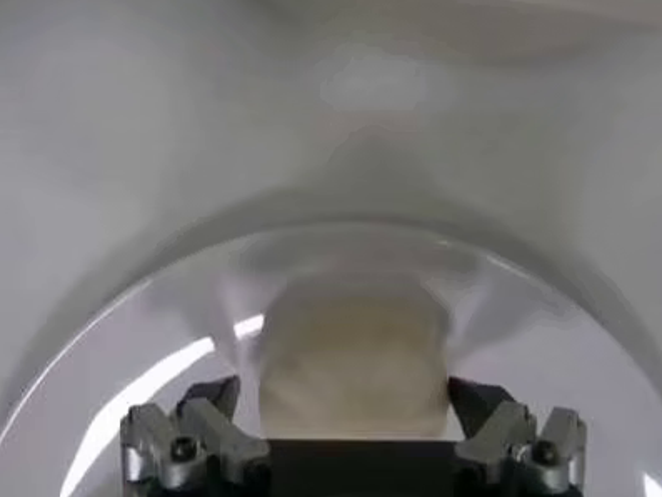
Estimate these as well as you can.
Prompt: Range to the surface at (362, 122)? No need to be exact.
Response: 26 centimetres

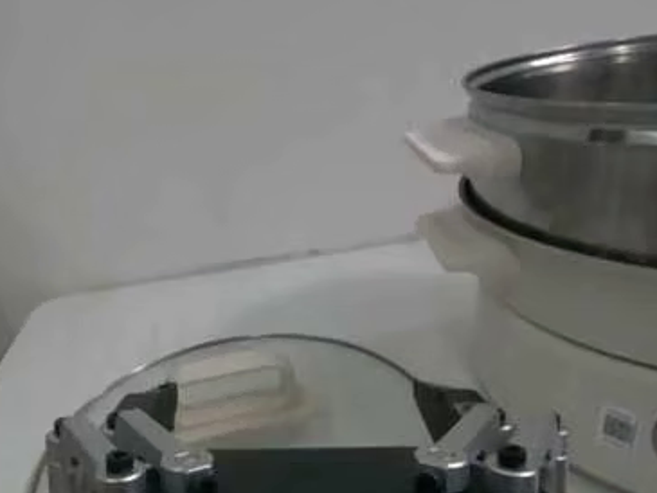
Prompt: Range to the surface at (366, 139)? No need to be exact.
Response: 69 centimetres

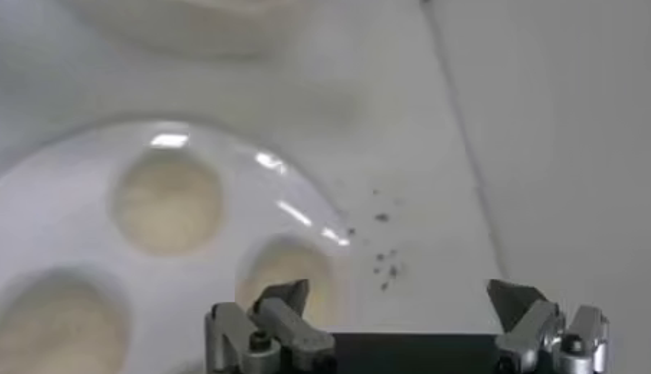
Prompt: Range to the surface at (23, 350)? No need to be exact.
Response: 33 centimetres

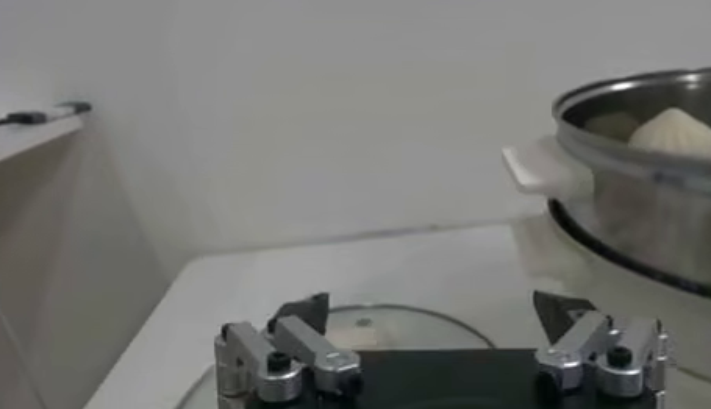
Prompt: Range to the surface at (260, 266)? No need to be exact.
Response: 68 centimetres

